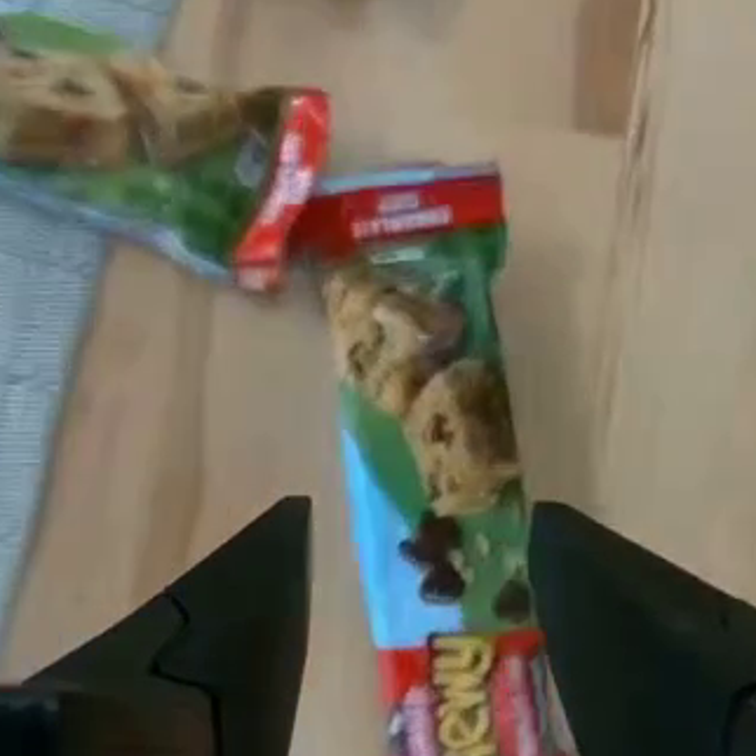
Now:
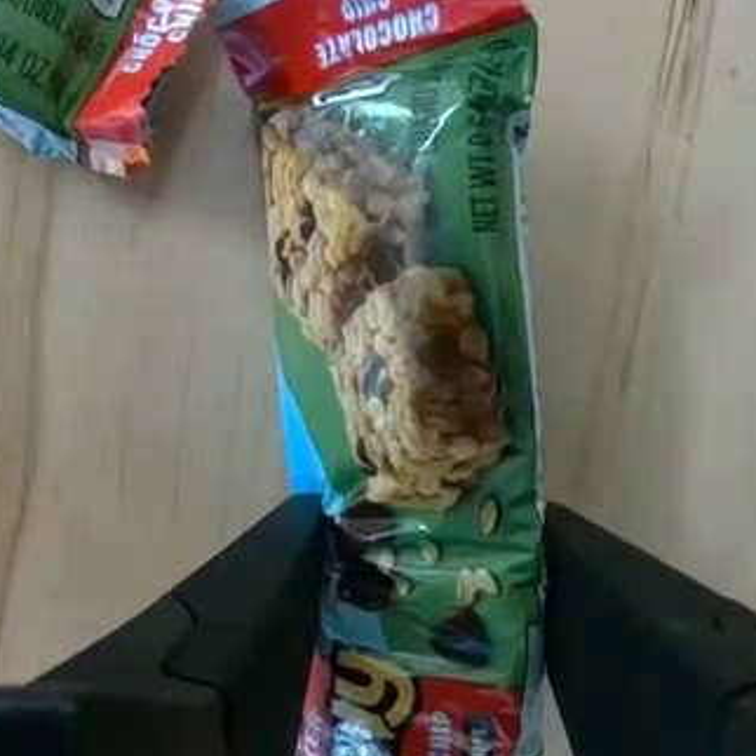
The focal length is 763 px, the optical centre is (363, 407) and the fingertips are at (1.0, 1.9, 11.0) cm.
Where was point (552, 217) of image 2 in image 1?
[547, 296]
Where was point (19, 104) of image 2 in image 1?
[199, 250]
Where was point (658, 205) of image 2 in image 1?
[624, 285]
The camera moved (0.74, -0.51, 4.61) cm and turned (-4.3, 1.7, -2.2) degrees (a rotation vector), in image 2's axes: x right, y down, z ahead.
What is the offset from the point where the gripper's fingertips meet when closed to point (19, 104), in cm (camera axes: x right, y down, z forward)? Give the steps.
Match in image 1: (199, 250)
Lens distortion: small
Corrected for the turn = (199, 250) rotated by (4.3, -1.7, 2.2) degrees = (179, 181)
Shift in x = 179 - 19 = 160 px
Pixels from centre = 179 - 363 = -184 px
Depth = (focal length × move right - pixels from centre × move ahead) / shift = (763 × 0.74 - (-184) × 4.61) / 160 = (564.62 - (-848.24)) / 160 = 1412.86 / 160 = 8.8 cm
Right of the camera = (x - centre x) × depth / focal length = (19 - 363) × 8.8 / 763 = -4.0 cm
Down from the camera = (y - centre y) × depth / focal length = (104 - 407) × 8.8 / 763 = -3.5 cm
Offset = (right, down, depth) - fingertips = (-4.0, -3.5, 8.8) - (1.0, 1.9, 11.0) = (-5.0, -5.4, -2.2) cm
Between the fingers? no
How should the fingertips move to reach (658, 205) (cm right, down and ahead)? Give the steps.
Match in image 1: (624, 285)
Lens distortion: small
Corrected for the turn = (624, 285) rotated by (4.3, -1.7, 2.2) degrees = (608, 237)
Shift in x = 608 - 658 = -50 px
Pixels from centre = 608 - 363 = 245 px
Depth = (focal length × move right - pixels from centre × move ahead) / shift = (763 × 0.74 - 245 × 4.61) / (-50) = (564.62 - 1129.45) / (-50) = -564.83 / (-50) = 11.3 cm
Right of the camera = (x - centre x) × depth / focal length = (658 - 363) × 11.3 / 763 = 4.4 cm
Down from the camera = (y - centre y) × depth / focal length = (205 - 407) × 11.3 / 763 = -3.0 cm
Offset = (right, down, depth) - fingertips = (4.4, -3.0, 11.3) - (1.0, 1.9, 11.0) = (3.4, -4.9, 0.3) cm
Between the fingers? no
